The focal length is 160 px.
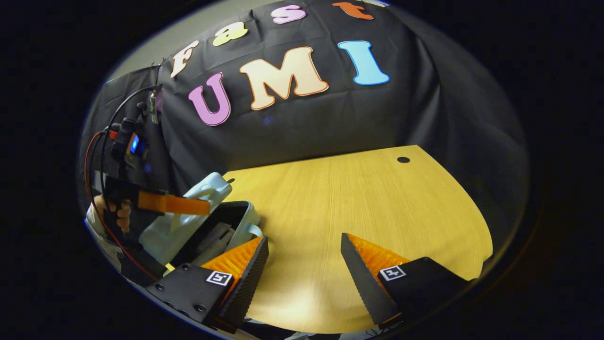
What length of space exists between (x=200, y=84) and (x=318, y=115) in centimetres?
72.8

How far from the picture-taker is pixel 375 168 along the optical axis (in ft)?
1.84

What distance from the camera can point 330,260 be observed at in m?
0.28

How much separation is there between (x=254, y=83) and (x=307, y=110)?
12.24 inches

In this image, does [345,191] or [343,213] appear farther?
[345,191]

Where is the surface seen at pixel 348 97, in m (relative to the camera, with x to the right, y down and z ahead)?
(0.213, -0.399, 0.594)

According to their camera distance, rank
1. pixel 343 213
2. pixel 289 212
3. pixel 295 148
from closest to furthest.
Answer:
pixel 343 213 < pixel 289 212 < pixel 295 148

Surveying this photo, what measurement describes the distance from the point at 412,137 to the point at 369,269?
2.774 ft

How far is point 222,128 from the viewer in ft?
2.38

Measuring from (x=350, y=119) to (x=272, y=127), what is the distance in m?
0.38

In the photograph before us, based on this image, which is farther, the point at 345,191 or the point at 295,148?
the point at 295,148

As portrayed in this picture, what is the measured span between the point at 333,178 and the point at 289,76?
0.57 metres

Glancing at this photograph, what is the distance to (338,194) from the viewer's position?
19.05 inches

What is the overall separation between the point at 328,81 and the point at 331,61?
13.3 cm

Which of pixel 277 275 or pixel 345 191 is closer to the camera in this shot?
pixel 277 275

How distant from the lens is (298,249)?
12.82 inches

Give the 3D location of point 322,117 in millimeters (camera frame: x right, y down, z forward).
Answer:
(99, -304, 663)

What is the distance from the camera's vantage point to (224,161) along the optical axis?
0.85 meters

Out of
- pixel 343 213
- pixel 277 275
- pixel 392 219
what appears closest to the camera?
pixel 277 275

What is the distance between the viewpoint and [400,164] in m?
0.54

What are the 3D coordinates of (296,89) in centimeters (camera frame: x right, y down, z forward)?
(-2.5, -44.7, 60.2)

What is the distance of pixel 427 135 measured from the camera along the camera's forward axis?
610 mm

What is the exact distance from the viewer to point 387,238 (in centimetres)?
28.1
